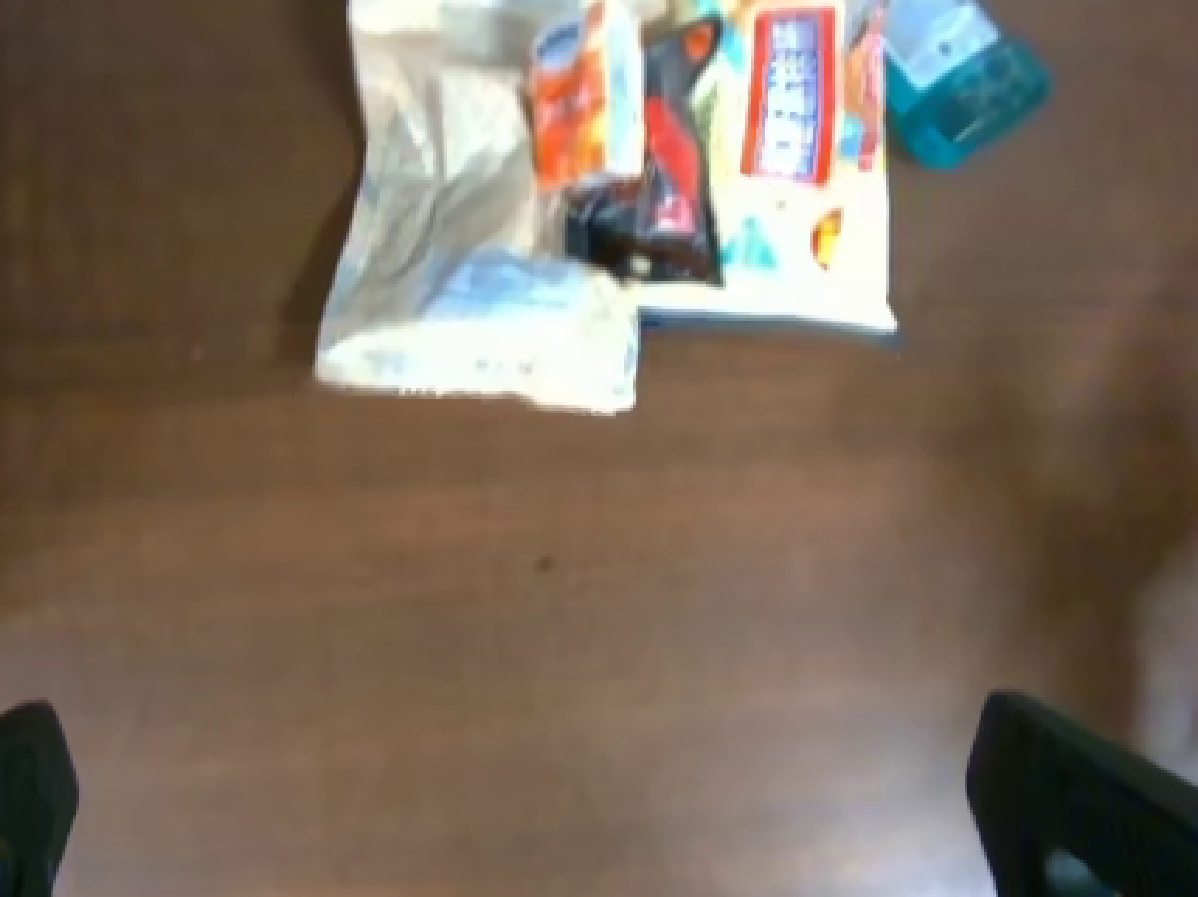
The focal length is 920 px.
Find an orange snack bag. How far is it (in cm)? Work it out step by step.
Position in the image: (591, 46)
Opposite edges: (586, 12), (586, 181)
Size in the image = 181 - 12 = 169 px
Actual size ≈ 7.4 cm
Distance from the camera = focal length · actual size / size in the image = 920 · 7.4 / 169 = 40.3 cm
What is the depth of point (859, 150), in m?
0.43
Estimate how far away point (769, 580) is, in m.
0.43
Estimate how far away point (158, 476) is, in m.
0.42
